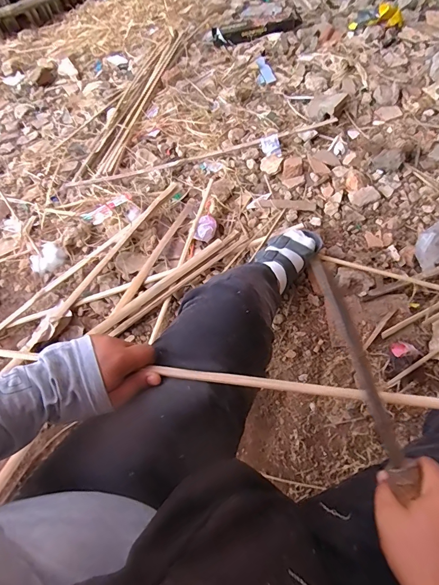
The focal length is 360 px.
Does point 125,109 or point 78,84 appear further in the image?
point 78,84

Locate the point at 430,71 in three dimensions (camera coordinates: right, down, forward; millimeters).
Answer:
(759, -795, 1294)

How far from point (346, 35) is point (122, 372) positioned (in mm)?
1700

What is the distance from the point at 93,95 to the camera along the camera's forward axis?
1446mm

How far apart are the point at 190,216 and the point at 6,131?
871 mm

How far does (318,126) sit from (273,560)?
120.3cm

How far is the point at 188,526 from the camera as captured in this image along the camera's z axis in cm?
29.0

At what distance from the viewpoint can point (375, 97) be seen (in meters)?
1.284

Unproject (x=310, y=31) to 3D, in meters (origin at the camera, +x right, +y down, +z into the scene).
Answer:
(0.387, -1.108, 1.529)

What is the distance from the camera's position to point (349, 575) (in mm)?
382

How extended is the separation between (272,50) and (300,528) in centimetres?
166.3

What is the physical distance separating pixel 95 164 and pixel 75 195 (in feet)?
0.429

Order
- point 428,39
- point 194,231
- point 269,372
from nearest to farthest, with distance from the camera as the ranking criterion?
point 269,372 → point 194,231 → point 428,39

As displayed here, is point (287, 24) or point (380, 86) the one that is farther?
point (287, 24)

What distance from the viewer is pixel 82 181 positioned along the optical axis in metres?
1.129

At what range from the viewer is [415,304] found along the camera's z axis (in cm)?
85.8

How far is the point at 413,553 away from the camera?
0.962ft

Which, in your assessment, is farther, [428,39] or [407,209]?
[428,39]

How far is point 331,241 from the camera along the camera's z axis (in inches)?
39.04

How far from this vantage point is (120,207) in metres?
1.035

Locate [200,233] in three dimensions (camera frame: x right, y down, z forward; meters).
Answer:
(-0.050, -0.157, 0.961)

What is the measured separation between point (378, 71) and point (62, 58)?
134.5 cm

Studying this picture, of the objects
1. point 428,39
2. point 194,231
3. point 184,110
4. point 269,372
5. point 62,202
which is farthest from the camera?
point 428,39
